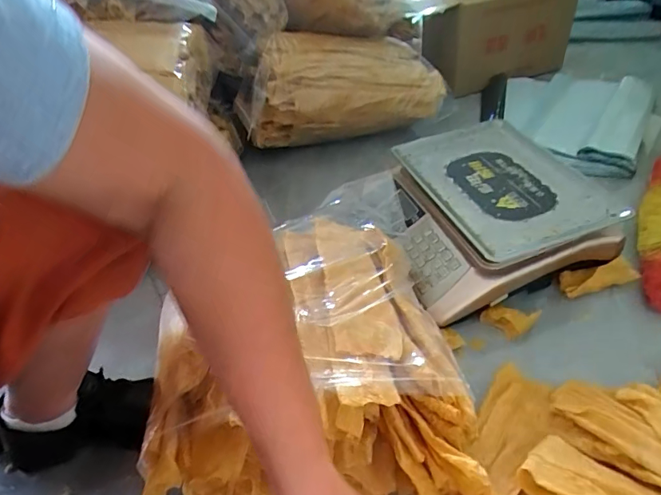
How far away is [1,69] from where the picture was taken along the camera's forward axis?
19.4cm

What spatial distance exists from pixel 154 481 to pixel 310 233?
362 millimetres

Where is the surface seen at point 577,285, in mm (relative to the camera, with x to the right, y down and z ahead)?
(378, 58, 695)

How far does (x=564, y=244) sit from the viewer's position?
668 millimetres

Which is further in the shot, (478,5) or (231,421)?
(478,5)

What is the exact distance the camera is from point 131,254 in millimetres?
340

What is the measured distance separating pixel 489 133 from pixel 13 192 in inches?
31.07

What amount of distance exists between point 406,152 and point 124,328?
62.5 centimetres

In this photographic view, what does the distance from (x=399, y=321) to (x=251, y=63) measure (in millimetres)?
727

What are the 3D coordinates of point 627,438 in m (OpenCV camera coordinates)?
(0.317, 0.204, 0.485)

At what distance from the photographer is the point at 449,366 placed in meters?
0.504

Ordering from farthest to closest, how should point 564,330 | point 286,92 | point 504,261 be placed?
point 286,92, point 564,330, point 504,261

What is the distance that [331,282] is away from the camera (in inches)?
22.61

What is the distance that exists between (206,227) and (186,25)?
65.0cm

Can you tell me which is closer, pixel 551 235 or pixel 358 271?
pixel 358 271

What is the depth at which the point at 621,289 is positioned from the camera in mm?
701

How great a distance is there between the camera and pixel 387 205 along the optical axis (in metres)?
0.784

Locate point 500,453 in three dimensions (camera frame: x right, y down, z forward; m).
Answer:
(0.194, 0.236, 0.520)

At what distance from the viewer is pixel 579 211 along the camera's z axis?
69.3cm

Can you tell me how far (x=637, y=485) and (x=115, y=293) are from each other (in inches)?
20.53

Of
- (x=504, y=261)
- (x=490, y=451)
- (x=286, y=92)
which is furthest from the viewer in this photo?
(x=286, y=92)

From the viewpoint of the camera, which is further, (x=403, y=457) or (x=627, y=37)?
(x=627, y=37)

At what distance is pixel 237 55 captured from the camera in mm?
1017
